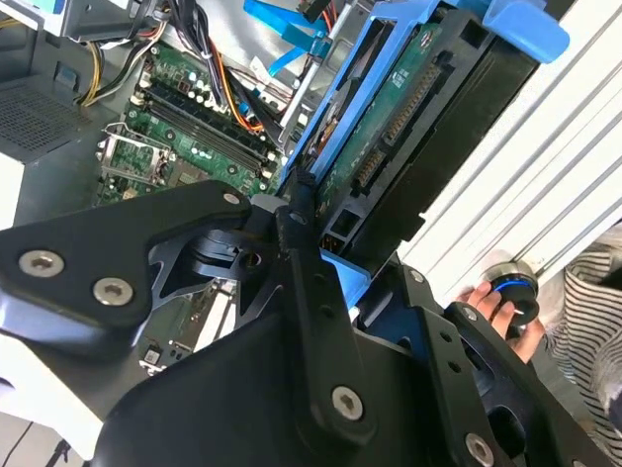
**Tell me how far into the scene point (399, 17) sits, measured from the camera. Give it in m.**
~0.136 metres

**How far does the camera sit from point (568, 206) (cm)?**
~44.5 centimetres

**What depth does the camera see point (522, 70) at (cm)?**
~9.7 centimetres

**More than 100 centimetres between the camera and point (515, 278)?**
No

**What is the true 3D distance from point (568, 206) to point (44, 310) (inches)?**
~20.2 inches

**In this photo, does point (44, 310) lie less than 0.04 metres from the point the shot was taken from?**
No

